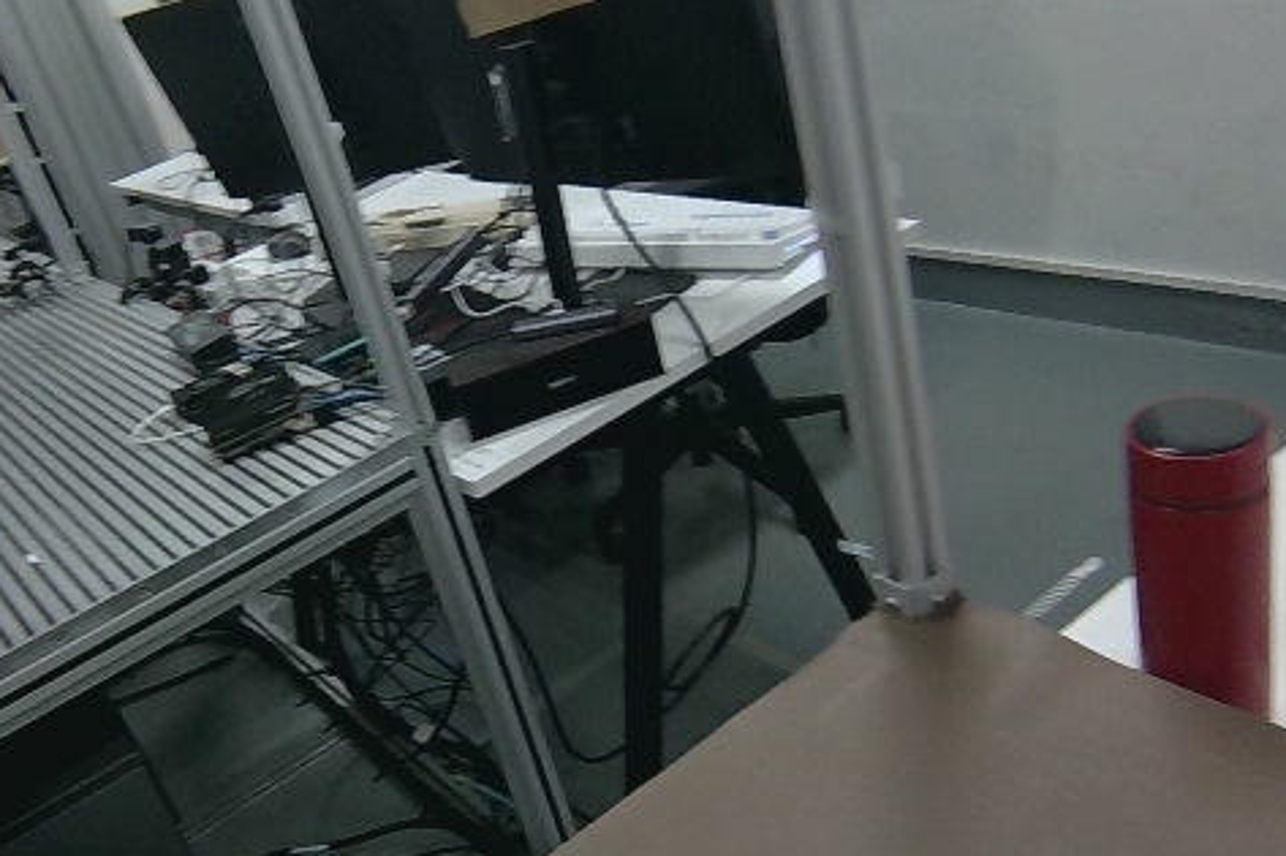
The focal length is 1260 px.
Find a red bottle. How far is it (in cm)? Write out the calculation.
Location: (1203, 447)
Edges: (1200, 398), (1200, 691)
Size in the image = 691 - 398 = 293 px
Physical size ≈ 14.4 cm
Distance = focal length * physical size / size in the image = 1260 * 14.4 / 293 = 61.9 cm
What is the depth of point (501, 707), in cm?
138.6
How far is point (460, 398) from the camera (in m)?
1.300
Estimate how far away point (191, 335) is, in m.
1.552
